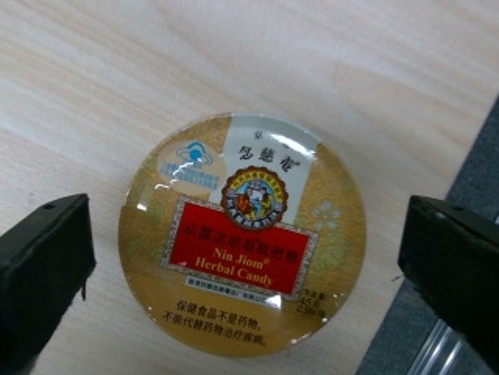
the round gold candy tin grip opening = 6.9 cm.
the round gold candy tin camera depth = 9.4 cm.
